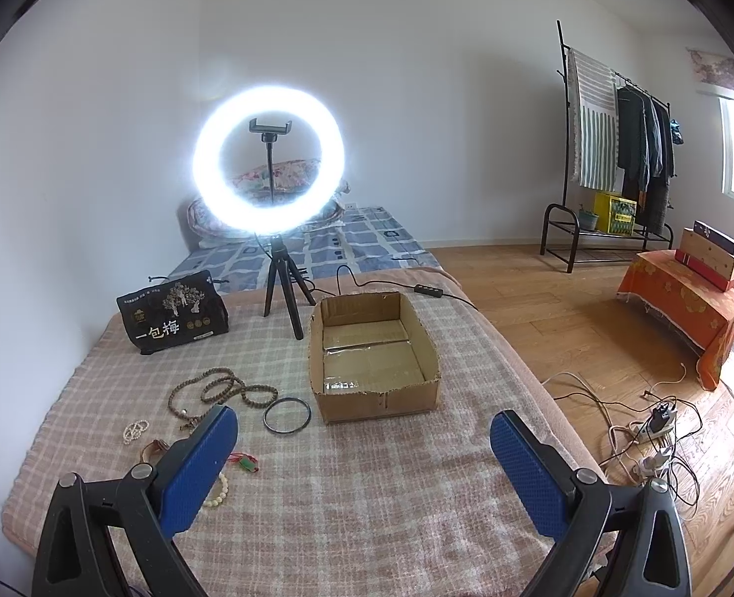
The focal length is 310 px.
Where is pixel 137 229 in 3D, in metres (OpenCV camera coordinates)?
(-0.807, -0.262, 0.840)

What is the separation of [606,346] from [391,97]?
5.602ft

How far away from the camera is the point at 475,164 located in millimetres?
1784

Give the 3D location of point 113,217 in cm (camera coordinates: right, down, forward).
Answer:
(-79.2, -27.5, 69.5)

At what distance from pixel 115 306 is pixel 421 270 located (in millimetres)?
933

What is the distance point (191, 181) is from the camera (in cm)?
130.5

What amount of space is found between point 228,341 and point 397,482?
17.39 inches

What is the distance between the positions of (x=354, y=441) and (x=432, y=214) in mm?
1773

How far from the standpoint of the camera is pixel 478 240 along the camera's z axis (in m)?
2.039

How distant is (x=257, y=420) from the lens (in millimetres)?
398

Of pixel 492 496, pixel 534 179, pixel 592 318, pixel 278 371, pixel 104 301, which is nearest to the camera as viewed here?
pixel 492 496

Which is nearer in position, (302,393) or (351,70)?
(302,393)

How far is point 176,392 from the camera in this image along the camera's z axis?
44.8 centimetres

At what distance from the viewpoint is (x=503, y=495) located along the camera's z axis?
0.271 meters

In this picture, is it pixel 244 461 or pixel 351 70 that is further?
pixel 351 70

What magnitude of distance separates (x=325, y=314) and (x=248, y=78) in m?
1.618

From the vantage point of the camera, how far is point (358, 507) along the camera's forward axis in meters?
0.280

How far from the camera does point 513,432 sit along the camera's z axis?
84 mm

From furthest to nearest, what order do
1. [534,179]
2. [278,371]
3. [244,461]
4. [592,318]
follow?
[534,179]
[592,318]
[278,371]
[244,461]

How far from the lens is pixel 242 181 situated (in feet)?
3.928

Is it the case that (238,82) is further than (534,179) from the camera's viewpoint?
No

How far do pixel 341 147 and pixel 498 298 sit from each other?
112.4 cm

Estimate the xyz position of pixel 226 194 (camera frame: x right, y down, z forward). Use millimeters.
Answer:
(-245, -186, 478)
